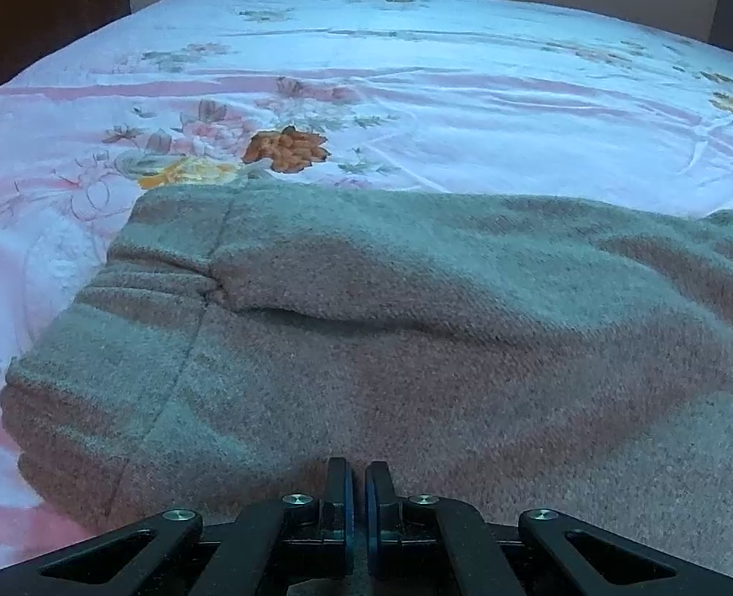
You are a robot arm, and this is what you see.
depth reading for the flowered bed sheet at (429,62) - 21.0 in
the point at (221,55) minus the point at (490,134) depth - 6.2 in
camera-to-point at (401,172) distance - 12.8 in
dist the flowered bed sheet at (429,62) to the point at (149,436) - 20.0 in
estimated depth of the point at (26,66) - 63.6 in
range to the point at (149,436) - 5.1 in
